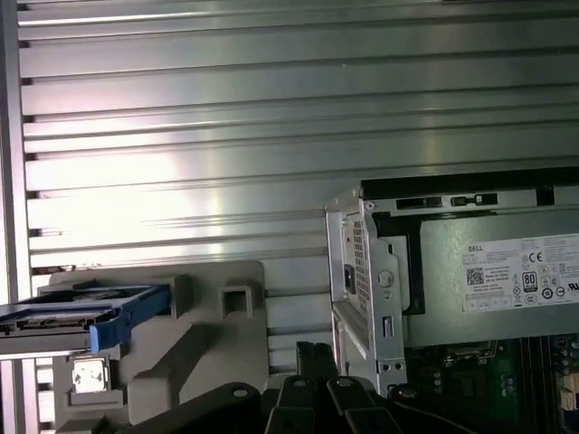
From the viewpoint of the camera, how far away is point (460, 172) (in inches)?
14.77

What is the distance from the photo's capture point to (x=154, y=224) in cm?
36.7

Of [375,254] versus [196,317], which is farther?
[196,317]

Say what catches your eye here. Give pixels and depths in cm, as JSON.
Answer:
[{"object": "disk", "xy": [86, 315], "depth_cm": 22.1}, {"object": "holder", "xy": [204, 340], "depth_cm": 35.1}]

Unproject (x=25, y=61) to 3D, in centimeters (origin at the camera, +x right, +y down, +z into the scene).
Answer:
(-27.5, -16.7, 36.9)

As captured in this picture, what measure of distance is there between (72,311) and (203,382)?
17.0 centimetres

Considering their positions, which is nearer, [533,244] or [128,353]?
[533,244]

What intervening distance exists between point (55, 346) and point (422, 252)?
228 millimetres

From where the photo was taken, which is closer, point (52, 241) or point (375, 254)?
point (375, 254)

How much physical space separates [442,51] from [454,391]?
35.3 centimetres

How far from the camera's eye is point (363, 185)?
20.1 cm

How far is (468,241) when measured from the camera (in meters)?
0.22

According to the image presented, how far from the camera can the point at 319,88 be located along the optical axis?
374 mm

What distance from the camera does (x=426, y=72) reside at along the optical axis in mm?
377

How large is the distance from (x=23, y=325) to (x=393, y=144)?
0.34m

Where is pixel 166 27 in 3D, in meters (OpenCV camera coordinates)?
(-0.129, -0.205, 0.373)

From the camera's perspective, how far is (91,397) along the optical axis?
0.34 meters

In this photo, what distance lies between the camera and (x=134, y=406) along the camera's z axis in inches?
8.72
